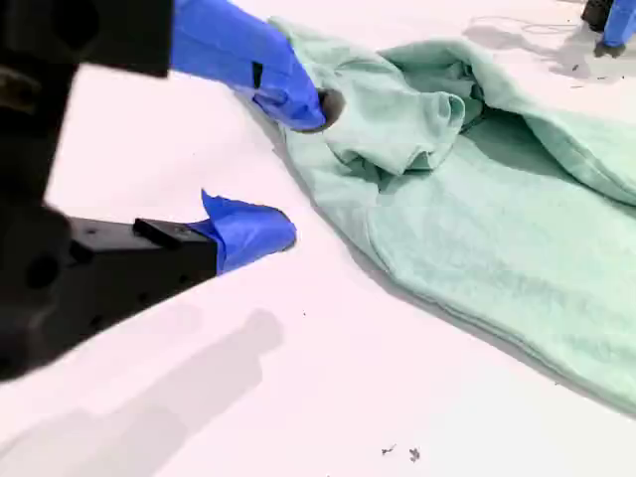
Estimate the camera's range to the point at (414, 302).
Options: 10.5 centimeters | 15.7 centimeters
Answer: 15.7 centimeters
